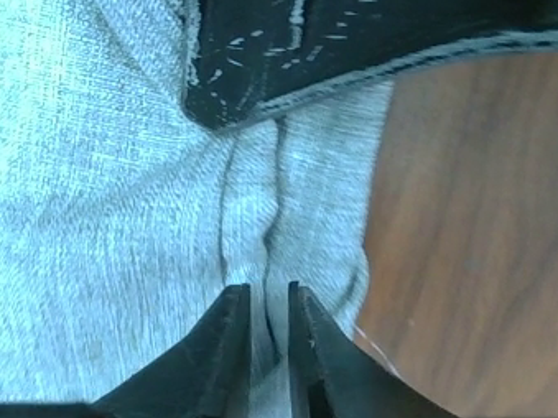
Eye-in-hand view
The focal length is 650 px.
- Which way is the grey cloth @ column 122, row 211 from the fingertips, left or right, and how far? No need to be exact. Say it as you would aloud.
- left: three centimetres
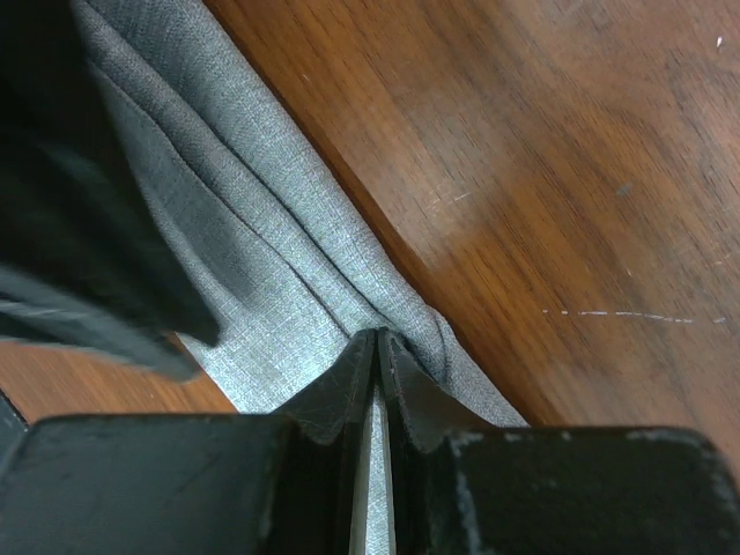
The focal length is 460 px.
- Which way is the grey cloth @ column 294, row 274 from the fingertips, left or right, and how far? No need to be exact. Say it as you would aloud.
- left: three centimetres
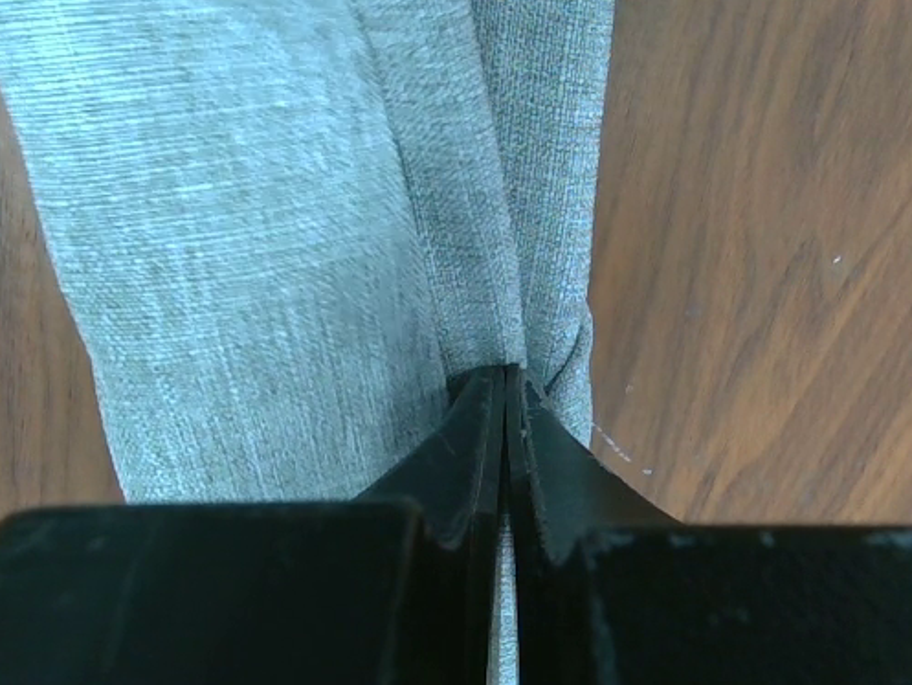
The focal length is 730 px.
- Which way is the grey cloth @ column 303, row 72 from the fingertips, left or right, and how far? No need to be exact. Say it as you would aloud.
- left: three centimetres
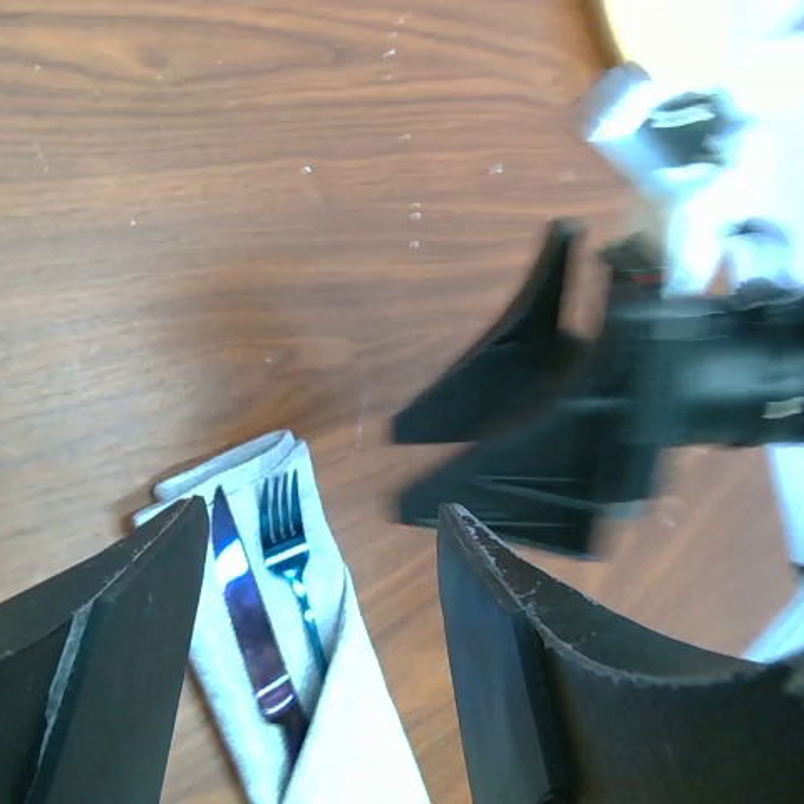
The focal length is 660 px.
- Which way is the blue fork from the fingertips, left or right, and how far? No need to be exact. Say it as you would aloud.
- left: three centimetres
